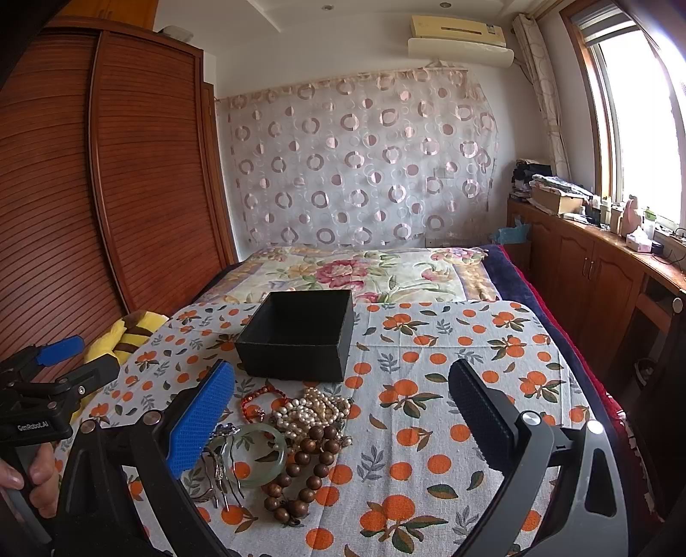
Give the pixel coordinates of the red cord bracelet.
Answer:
(257, 401)

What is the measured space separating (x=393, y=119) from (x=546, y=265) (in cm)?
152.8

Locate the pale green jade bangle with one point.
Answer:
(263, 454)

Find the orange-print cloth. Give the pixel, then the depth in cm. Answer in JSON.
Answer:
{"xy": [429, 386], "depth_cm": 27.0}

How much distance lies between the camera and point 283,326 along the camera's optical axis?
40.1cm

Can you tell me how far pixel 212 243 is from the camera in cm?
132.5

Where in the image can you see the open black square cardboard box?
(296,341)

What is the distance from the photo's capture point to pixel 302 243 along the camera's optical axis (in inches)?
90.46

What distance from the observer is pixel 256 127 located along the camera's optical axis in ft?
6.199

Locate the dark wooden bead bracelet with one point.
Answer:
[307,465]

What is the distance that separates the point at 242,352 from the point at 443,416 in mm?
234

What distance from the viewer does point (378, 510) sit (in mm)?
154

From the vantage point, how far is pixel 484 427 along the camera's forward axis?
0.071 metres

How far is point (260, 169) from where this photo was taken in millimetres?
2058

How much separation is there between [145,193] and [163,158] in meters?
0.201

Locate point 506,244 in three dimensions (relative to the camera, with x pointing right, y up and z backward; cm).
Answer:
(112.5, 30.4, -154.0)

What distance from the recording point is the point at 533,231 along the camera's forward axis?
146.7 cm

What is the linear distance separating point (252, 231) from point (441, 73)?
216.3 cm

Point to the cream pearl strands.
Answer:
(311, 411)

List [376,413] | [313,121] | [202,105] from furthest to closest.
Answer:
[313,121]
[202,105]
[376,413]

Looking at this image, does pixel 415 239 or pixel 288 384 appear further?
pixel 415 239

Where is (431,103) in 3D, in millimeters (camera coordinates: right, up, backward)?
(700, 1445, -1597)

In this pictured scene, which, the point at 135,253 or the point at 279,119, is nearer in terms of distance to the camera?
the point at 135,253
